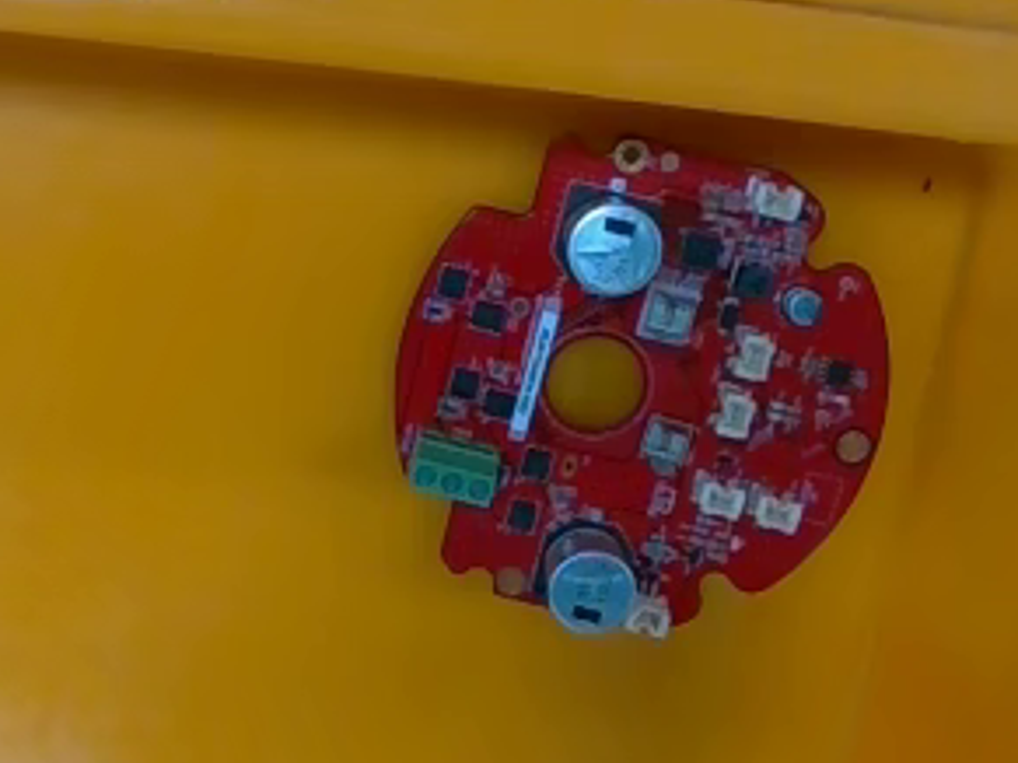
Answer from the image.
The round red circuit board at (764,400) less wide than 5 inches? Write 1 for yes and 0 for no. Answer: 1
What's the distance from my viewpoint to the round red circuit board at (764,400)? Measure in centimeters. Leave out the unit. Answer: 25.5
